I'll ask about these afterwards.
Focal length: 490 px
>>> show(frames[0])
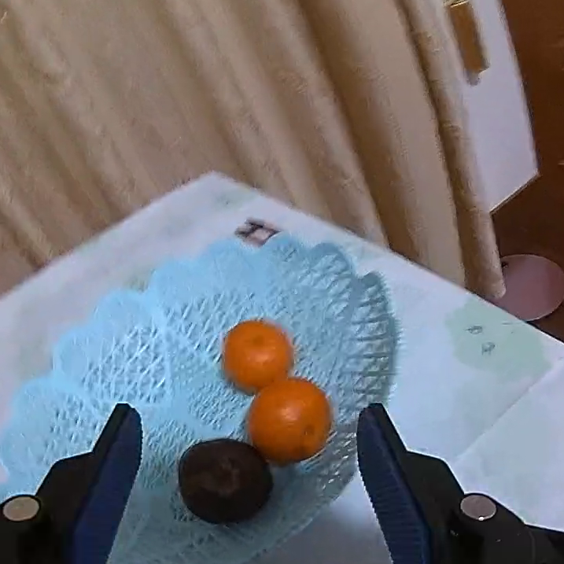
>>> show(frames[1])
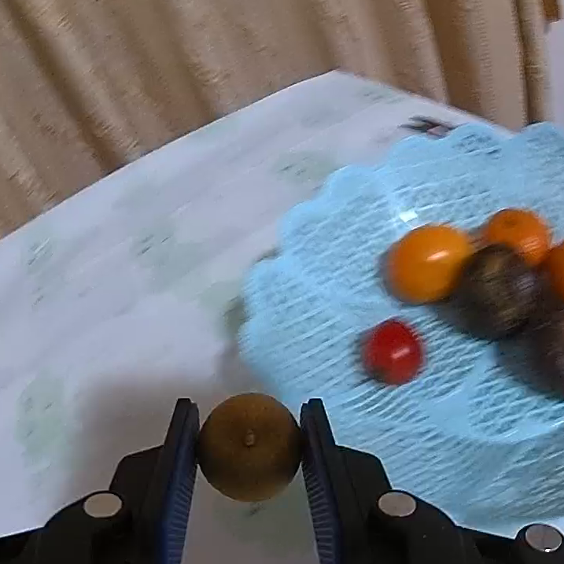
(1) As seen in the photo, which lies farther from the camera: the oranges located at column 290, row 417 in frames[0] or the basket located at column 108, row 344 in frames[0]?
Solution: basket
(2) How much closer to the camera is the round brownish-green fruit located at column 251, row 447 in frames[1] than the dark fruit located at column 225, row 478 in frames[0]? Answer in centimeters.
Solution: 9.8
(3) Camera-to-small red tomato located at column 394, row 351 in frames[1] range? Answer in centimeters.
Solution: 20.4
